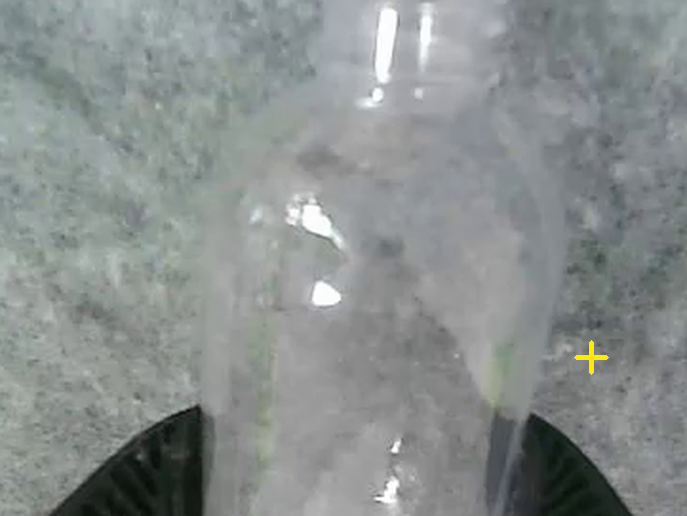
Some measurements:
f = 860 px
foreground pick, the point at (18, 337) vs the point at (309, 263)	the point at (309, 263)
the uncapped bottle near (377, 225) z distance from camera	11.3 cm
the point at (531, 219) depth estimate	11.6 cm
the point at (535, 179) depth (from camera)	11.7 cm
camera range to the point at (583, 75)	11.5 cm
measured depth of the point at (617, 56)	11.3 cm
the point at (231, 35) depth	11.7 cm
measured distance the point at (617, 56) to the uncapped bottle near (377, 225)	3.8 cm
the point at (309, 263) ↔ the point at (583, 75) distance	4.4 cm
